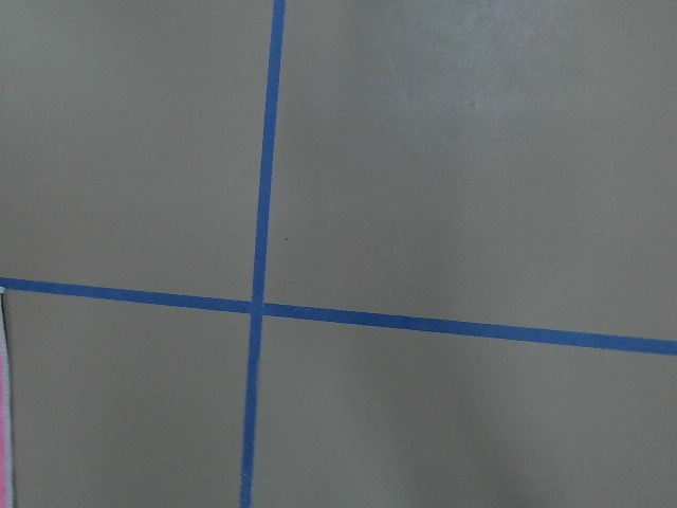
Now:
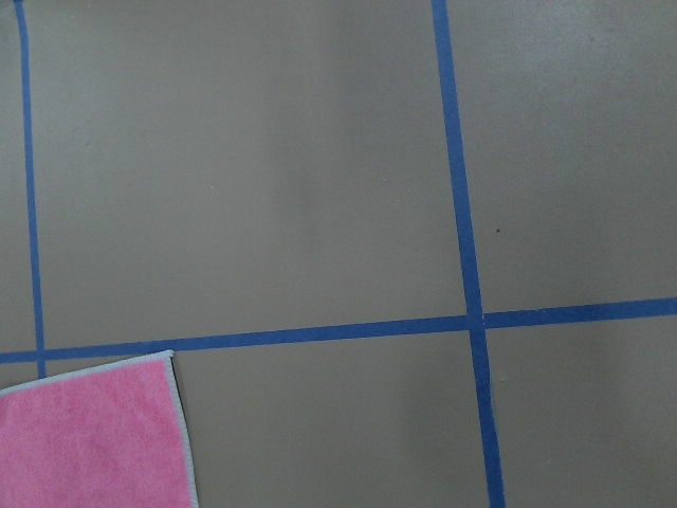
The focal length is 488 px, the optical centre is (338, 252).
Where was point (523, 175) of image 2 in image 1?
[313, 197]
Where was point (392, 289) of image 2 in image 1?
[198, 270]
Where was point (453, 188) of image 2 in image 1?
[259, 196]
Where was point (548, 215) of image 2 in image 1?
[325, 234]
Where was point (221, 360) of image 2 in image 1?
[46, 304]
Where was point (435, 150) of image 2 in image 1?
[251, 161]
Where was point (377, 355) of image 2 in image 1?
[176, 321]
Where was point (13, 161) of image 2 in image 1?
out of view
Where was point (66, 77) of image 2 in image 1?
out of view
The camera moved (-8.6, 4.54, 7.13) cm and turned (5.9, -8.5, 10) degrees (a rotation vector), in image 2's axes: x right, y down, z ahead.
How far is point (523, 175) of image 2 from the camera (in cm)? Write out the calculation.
In image 1: (313, 197)
Lens distortion: small
Corrected for the turn = (313, 197) rotated by (-5.9, 8.5, -10) degrees = (380, 246)
Disparity in x = 380 − 523 = -143 px
Pixels from centre = 380 − 338 = 42 px
Depth = (focal length × move right − pixels from centre × move ahead) / disparity = (488 × (-8.6) − 42 × 7.13) / (-143) = (-4196.8 − 299.46) / (-143) = -4496.26 / (-143) = 31.4 cm
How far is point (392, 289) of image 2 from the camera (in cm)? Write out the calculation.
In image 1: (198, 270)
Lens distortion: small
Corrected for the turn = (198, 270) rotated by (-5.9, 8.5, -10) degrees = (282, 337)
Disparity in x = 282 − 392 = -110 px
Pixels from centre = 282 − 338 = -56 px
Depth = (focal length × move right − pixels from centre × move ahead) / disparity = (488 × (-8.6) − (-56) × 7.13) / (-110) = (-4196.8 − (-399.28)) / (-110) = -3797.52 / (-110) = 34.5 cm
